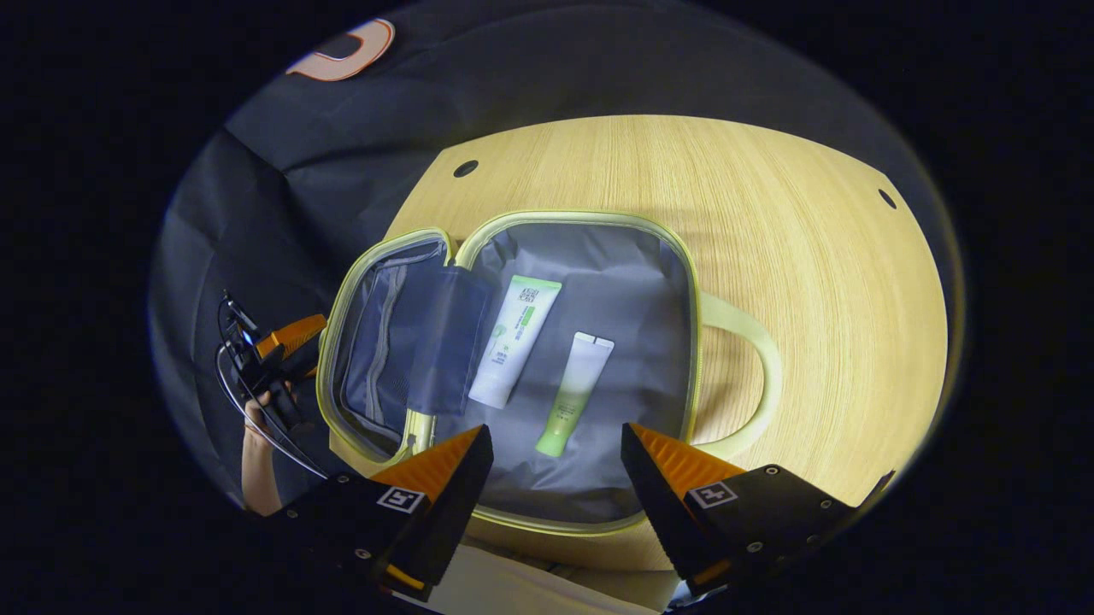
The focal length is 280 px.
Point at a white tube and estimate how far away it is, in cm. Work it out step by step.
Position in the image: (513, 342)
Edges: (491, 332), (531, 347)
Size in the image = √((531 - 491)² + (347 - 332)²) = 43 px
Actual size ≈ 4.2 cm
Distance = focal length · actual size / size in the image = 280 · 4.2 / 43 = 27.3 cm
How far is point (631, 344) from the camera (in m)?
0.23
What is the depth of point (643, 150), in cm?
31.7
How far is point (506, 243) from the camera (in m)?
0.28
